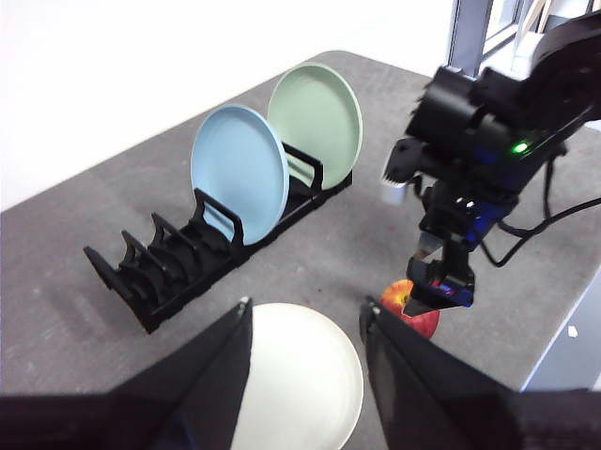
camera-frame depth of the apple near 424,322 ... 47.4 cm
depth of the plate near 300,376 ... 49.2 cm
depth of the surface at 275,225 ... 58.5 cm
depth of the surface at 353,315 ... 55.1 cm
